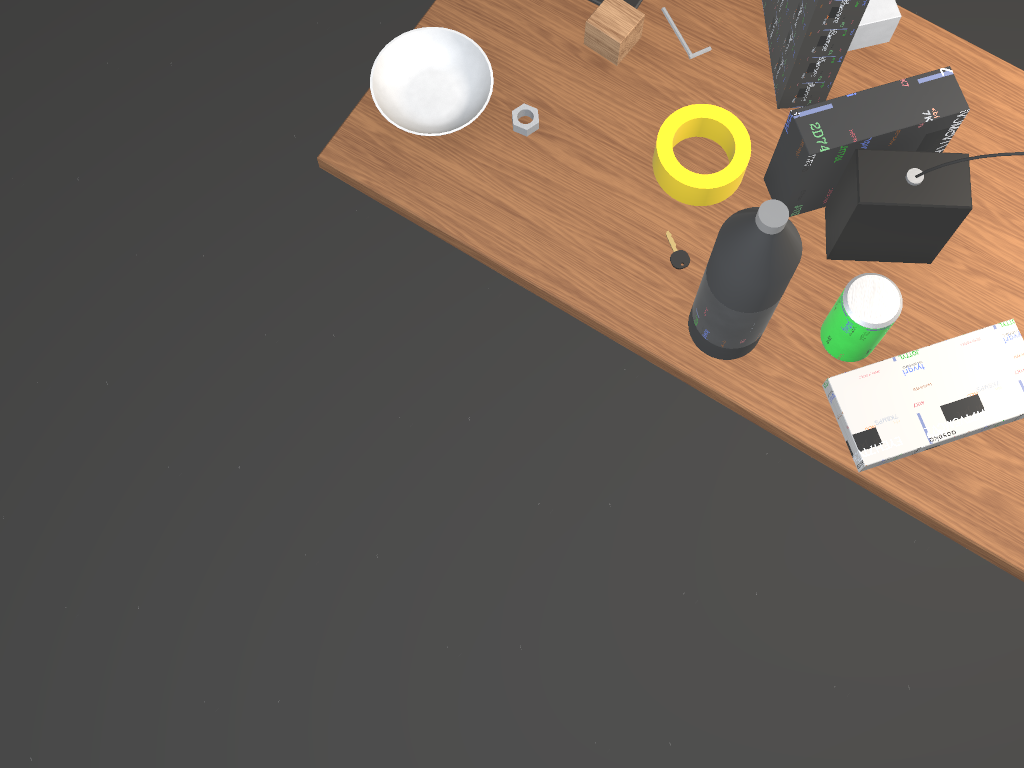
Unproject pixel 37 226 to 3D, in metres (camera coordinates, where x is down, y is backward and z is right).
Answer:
(-0.273, -2.367, -0.821)

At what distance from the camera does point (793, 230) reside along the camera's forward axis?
4.537 feet

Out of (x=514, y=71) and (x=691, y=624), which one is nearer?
(x=514, y=71)

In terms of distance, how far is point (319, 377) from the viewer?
2284 millimetres

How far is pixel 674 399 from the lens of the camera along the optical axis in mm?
2274

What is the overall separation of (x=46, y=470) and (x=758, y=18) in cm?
132.7

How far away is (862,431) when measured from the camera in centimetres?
155.5

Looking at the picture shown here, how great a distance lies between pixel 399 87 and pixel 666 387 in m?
0.789

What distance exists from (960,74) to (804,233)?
30.5cm

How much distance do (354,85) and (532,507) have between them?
83.5 centimetres

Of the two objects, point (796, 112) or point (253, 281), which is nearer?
point (796, 112)

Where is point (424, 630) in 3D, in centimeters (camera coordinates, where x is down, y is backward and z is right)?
(38.9, -215.6, -13.8)

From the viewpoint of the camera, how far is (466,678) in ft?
6.999

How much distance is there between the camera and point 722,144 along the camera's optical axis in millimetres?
1690

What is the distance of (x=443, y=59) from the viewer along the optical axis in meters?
1.724

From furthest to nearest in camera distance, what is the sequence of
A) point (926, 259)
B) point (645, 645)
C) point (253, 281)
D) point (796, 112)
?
point (253, 281) > point (645, 645) > point (926, 259) > point (796, 112)

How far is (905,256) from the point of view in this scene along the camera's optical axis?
1.630 metres

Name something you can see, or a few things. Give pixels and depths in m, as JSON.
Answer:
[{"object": "box", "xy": [930, 395], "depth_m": 1.568}, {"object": "bottle", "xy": [744, 280], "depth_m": 1.389}]
